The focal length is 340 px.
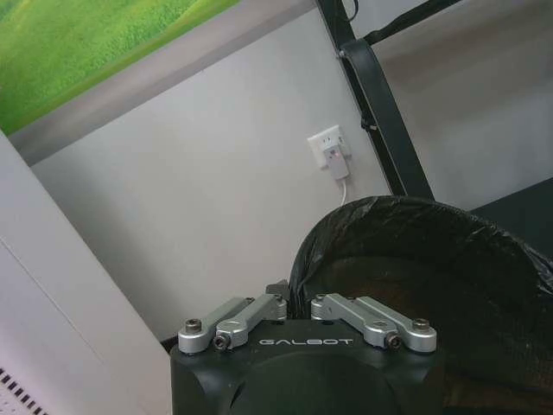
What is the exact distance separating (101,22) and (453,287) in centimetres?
87.2

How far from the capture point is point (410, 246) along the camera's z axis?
31.6cm

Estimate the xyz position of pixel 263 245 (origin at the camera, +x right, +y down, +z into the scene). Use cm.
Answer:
(-4.0, 9.0, 95.4)

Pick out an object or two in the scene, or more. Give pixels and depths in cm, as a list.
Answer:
- bin [432,277]: 32.0 cm

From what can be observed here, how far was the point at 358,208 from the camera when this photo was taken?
11.21 inches

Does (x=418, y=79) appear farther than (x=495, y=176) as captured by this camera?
No

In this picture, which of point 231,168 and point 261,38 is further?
point 231,168

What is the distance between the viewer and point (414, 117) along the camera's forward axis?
83.1 centimetres

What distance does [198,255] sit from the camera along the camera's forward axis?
96.5 cm

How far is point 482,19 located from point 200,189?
77.7 centimetres

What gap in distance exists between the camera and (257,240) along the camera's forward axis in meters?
0.95

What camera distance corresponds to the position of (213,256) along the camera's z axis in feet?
3.17

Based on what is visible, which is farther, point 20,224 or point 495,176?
point 495,176

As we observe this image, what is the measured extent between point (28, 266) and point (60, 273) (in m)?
0.06

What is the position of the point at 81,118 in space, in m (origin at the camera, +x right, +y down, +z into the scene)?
(-0.484, -0.235, 0.830)

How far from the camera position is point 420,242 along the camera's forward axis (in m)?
0.31

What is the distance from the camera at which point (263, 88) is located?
80.7 centimetres

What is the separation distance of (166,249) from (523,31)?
40.75 inches
